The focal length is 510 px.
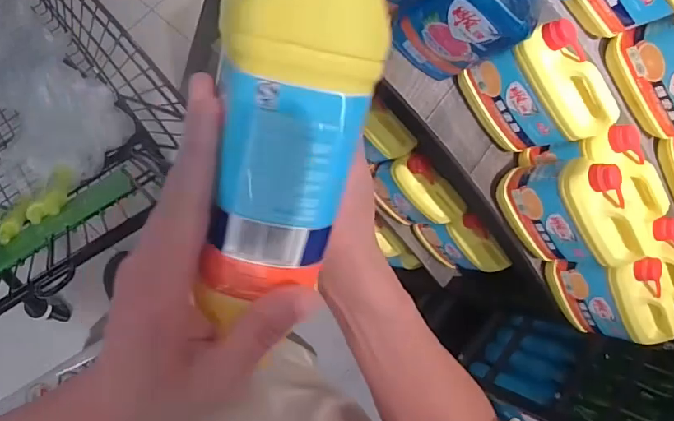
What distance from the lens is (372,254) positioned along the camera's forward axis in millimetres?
311

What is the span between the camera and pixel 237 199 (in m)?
0.208

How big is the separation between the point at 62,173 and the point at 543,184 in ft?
2.557

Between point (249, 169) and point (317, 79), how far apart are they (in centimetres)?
4.6

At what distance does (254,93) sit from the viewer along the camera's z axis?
186mm

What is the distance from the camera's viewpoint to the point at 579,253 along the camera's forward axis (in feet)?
2.108

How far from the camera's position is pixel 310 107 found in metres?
0.192

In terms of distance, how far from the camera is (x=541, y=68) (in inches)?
21.91

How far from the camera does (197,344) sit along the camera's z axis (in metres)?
0.211

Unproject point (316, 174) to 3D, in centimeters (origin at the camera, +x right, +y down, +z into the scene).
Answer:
(-0.8, -1.4, 20.4)

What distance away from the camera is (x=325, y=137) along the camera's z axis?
197mm

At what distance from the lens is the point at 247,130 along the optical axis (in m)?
0.195

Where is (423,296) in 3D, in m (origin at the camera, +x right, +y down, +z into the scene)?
(0.235, 0.216, 1.314)

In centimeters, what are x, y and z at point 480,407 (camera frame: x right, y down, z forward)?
(11.9, 14.3, 36.0)

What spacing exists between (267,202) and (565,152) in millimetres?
565
